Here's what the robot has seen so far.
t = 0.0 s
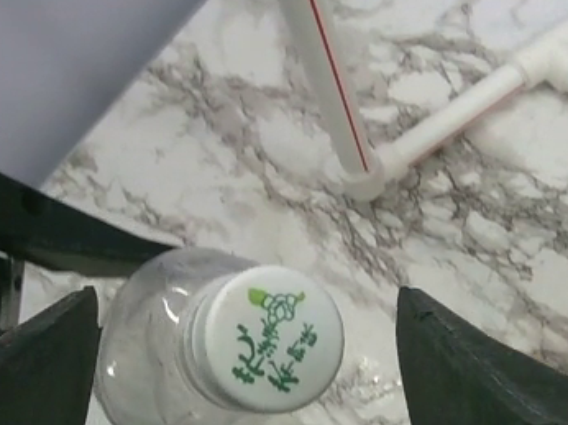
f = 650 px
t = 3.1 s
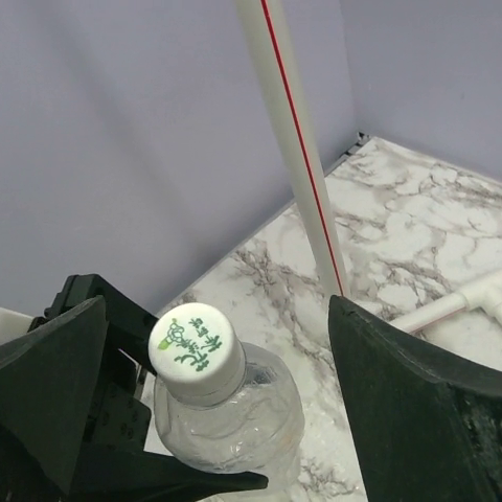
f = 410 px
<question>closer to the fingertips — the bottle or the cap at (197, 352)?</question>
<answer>cap</answer>
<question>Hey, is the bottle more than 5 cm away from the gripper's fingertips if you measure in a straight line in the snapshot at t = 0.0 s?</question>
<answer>No</answer>
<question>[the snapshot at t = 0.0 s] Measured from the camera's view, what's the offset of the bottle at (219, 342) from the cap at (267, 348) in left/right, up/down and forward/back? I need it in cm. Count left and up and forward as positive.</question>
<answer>0.9, 0.2, -0.2</answer>
